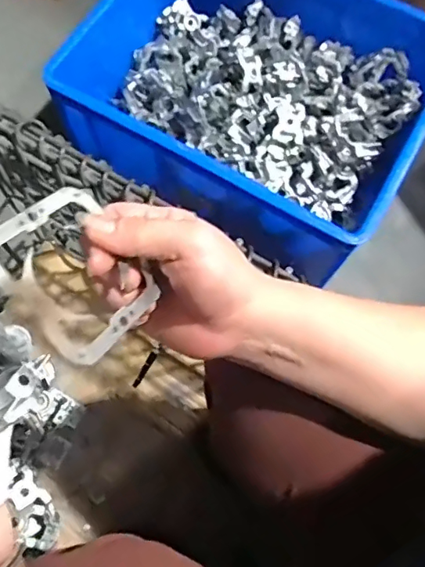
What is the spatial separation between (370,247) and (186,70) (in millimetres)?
459

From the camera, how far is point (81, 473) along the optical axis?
2.378 ft

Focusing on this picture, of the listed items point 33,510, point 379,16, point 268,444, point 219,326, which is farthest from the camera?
point 379,16

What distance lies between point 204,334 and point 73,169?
261 millimetres

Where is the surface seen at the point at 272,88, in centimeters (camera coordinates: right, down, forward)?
(9.9, -32.0, 83.7)

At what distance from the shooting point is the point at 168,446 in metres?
0.735

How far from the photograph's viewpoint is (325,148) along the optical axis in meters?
0.775

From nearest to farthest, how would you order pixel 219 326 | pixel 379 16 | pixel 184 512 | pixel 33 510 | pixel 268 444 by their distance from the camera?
pixel 219 326, pixel 268 444, pixel 33 510, pixel 184 512, pixel 379 16

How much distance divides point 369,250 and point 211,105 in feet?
1.252

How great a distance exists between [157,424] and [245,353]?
48.4cm

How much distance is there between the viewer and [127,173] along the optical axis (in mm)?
865

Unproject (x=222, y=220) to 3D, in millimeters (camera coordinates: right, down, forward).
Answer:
(16, -103, 838)

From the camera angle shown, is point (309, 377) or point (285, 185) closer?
point (309, 377)

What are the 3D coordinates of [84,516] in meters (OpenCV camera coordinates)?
(-0.174, 0.317, 0.709)

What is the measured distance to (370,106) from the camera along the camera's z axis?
2.655ft

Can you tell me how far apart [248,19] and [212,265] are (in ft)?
2.520

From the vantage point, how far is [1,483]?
0.287 m

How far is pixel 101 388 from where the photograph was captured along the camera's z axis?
2.464 feet

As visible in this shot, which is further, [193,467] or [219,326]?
[193,467]

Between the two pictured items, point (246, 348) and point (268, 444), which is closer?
point (246, 348)

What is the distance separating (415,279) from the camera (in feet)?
3.150

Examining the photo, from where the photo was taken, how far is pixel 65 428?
734 millimetres

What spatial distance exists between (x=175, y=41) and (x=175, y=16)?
4.1cm
